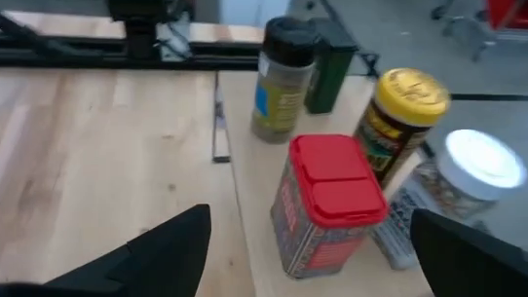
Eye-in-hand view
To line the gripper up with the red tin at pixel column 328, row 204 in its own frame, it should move 0.014 m right and 0.022 m down.
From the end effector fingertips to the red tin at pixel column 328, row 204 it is 0.061 m.
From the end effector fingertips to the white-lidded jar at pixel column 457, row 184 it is 0.110 m.
